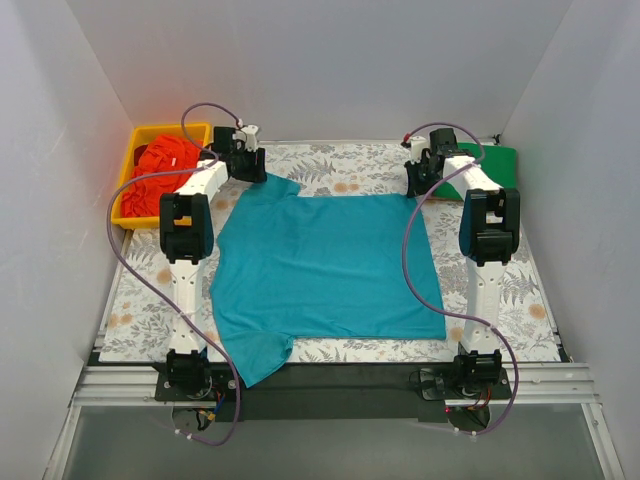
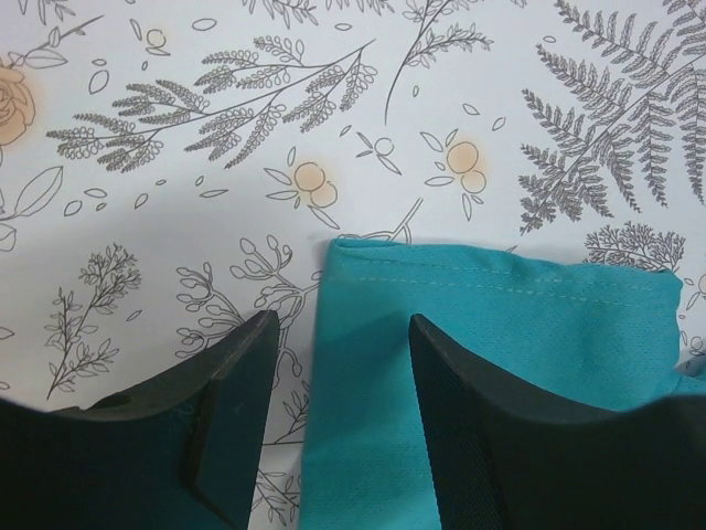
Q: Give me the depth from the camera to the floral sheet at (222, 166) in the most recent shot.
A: Approximately 14.8 cm.
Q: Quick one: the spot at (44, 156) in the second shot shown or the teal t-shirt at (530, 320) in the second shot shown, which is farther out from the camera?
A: The teal t-shirt at (530, 320) in the second shot shown.
